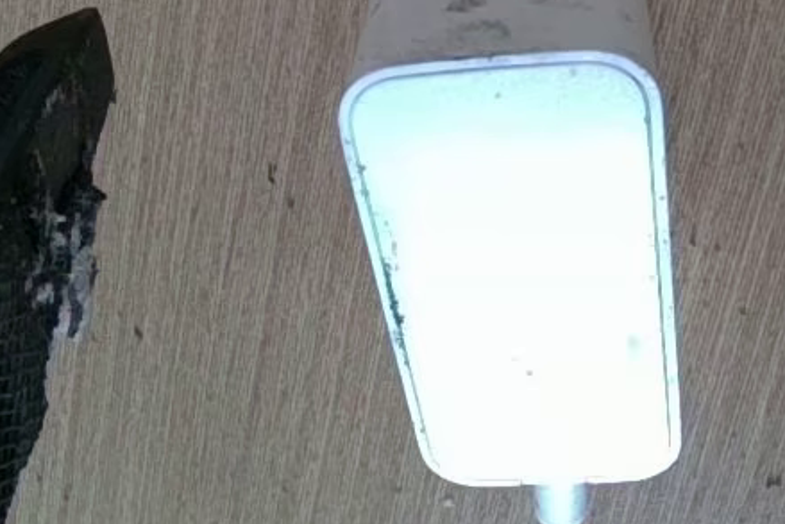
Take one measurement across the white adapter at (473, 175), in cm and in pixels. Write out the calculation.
Real span ≈ 2.9 cm
Edges: (352, 183), (665, 164)
Span in pixels = √((665 − 352)² + (183 − 164)²) = 314 px
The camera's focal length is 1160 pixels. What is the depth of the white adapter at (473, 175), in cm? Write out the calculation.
Depth = focal length × real span / span in pixels = 1160 × 2.9 / 314 = 10.7 cm
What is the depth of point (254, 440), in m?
0.18
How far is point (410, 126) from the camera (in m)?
0.10
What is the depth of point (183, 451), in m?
0.18
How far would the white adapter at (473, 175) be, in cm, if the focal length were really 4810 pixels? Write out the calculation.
Depth = focal length × real span / span in pixels = 4810 × 2.9 / 314 = 44.4 cm
